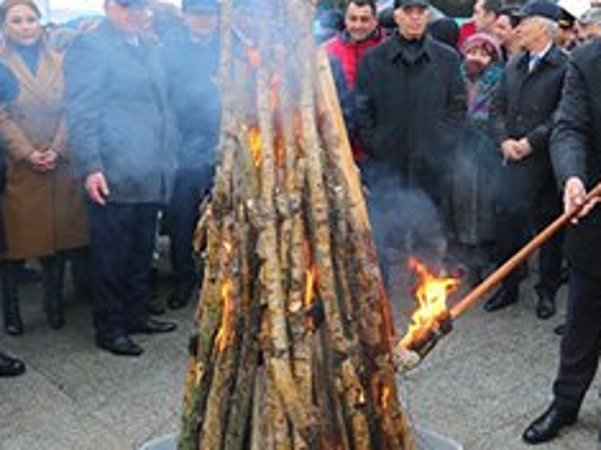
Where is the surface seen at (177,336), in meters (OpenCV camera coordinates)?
(-0.85, 0.81, 6.02)

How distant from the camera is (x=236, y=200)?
2915 millimetres

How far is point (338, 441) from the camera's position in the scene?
2.91 meters

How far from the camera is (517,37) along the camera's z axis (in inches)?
251

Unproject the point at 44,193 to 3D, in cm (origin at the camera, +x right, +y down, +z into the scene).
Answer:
(-177, -23, 605)

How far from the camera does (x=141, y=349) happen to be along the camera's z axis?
579 cm

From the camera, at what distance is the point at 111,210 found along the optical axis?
18.7 ft

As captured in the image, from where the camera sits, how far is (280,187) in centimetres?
287

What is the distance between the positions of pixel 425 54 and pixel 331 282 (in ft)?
12.6

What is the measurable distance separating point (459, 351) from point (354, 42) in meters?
3.11

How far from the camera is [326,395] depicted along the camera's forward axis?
9.55 ft

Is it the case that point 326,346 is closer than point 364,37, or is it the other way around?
point 326,346

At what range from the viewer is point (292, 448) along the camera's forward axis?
280 centimetres

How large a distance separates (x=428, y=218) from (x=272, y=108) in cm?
413

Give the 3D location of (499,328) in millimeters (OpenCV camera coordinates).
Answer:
(1504, 777, 5847)

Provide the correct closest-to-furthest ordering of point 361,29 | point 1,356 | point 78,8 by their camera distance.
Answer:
point 1,356 → point 361,29 → point 78,8

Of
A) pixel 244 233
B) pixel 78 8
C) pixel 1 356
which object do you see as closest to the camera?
pixel 244 233

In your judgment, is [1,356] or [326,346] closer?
[326,346]

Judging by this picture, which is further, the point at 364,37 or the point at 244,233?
the point at 364,37

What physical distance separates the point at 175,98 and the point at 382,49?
1.64 metres

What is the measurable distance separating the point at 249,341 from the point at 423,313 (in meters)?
0.80

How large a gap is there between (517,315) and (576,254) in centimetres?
214

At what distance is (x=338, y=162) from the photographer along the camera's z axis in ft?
9.80
